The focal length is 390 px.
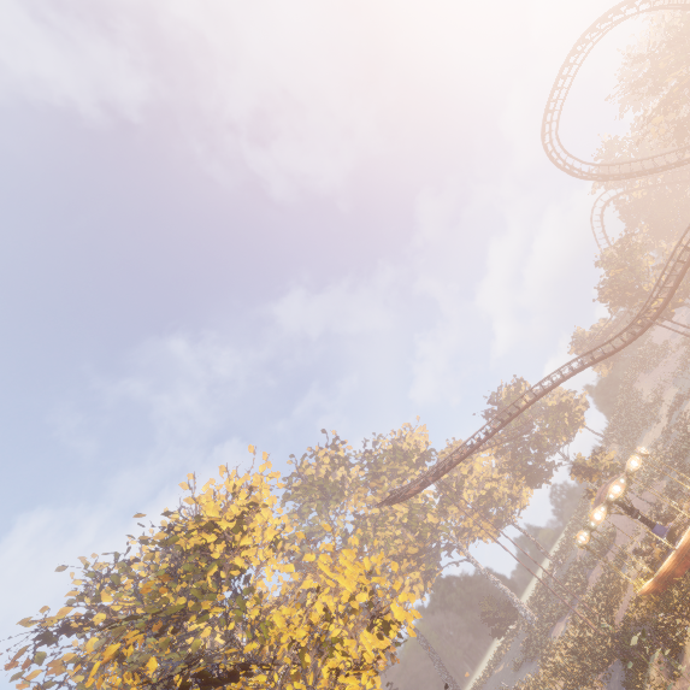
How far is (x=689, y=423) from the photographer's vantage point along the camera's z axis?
40.5 metres

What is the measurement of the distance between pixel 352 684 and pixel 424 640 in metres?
50.4

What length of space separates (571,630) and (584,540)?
45.0ft

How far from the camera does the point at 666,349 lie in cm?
6099

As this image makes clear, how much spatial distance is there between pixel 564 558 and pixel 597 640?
35.6 m

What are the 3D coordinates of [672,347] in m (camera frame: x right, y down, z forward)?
(49.85, 0.28, 57.25)

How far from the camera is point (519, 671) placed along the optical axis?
4680 cm

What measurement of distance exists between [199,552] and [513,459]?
5363cm

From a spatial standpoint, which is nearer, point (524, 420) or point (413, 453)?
point (524, 420)

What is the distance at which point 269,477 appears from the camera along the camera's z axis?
21.9 metres

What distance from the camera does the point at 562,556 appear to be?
57672mm

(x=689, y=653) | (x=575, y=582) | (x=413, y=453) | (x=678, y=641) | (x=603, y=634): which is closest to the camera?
(x=689, y=653)

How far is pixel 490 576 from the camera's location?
5568 cm

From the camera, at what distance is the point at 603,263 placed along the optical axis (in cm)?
4591

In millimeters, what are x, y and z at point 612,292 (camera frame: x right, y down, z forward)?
(32511, -6496, 45644)

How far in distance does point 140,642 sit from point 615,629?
1118 inches

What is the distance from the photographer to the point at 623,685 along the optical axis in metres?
21.5

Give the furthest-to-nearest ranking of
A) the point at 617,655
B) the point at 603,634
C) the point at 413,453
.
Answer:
1. the point at 413,453
2. the point at 603,634
3. the point at 617,655

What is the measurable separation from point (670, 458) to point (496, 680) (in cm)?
3722

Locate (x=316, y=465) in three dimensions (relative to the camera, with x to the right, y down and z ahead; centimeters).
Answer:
(-488, 2069, 6783)

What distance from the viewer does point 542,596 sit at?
55.4 meters

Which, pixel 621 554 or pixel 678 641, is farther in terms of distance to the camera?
pixel 621 554

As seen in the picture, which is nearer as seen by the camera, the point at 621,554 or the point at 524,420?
the point at 621,554
